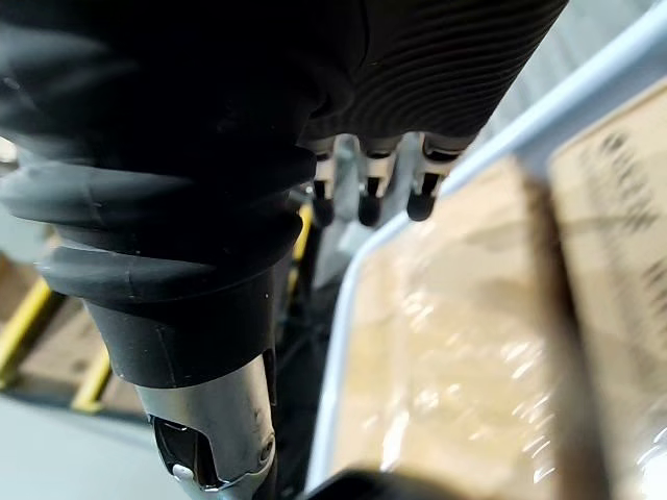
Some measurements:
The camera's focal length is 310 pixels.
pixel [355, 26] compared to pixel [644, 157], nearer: Pixel [355, 26]
